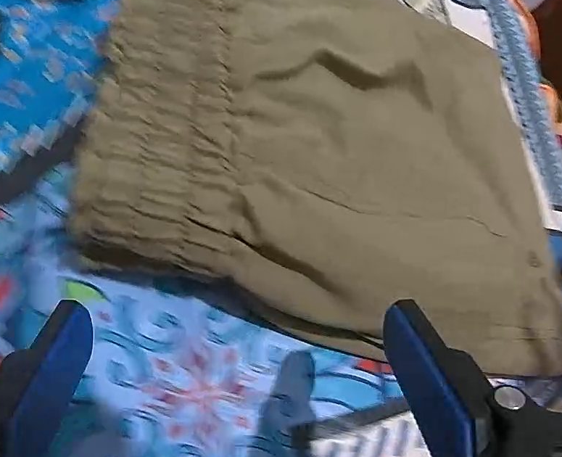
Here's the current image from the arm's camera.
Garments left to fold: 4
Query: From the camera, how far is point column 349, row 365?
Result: 16.1 centimetres
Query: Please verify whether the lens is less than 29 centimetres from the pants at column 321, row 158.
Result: Yes
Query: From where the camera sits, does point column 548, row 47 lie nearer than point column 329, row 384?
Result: No
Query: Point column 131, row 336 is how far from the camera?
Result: 14.2 centimetres
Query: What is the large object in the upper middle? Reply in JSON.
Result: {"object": "olive-brown garment with a gathered waistband"}
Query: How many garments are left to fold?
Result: 4 garments
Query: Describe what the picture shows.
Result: An olive-brown garment with a gathered waistband lies on blue patterned fabric, with dark gripper fingers at the lower edges.
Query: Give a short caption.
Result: Olive garment on blue patterned fabric
